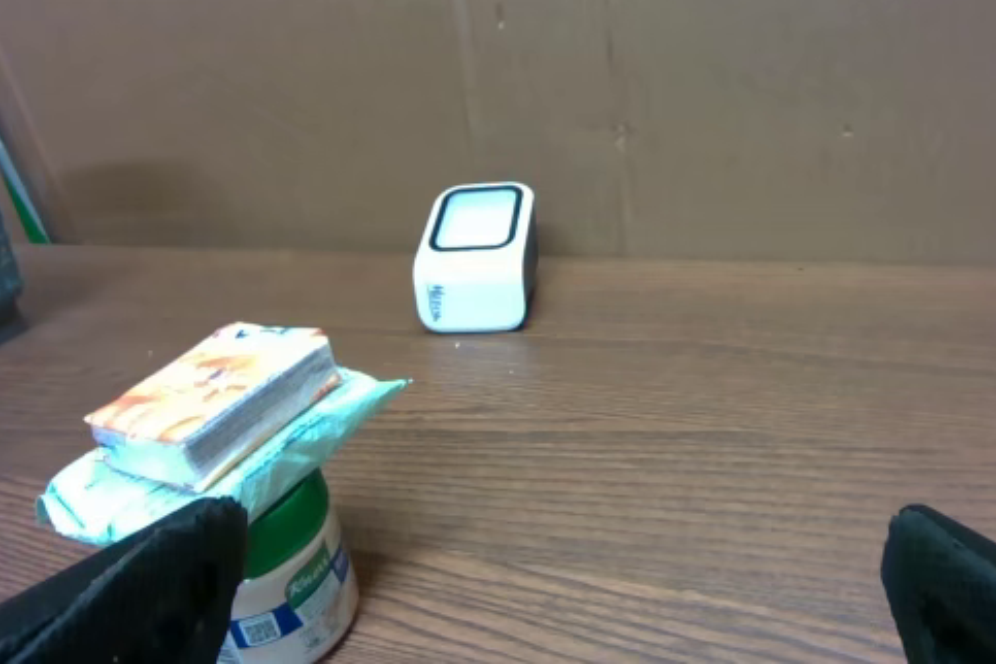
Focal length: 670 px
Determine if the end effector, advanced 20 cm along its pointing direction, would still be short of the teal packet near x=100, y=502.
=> No.
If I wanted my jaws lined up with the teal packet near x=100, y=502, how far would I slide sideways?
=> 16.5 cm left.
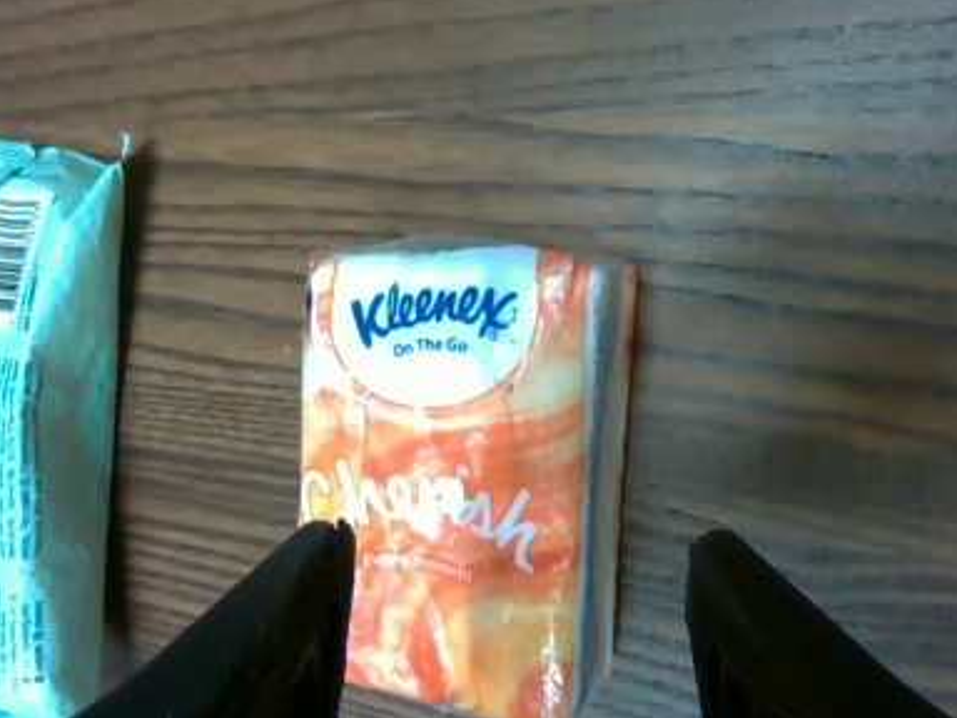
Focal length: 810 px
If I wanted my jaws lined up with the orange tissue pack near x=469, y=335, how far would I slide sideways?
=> 0.8 cm left.
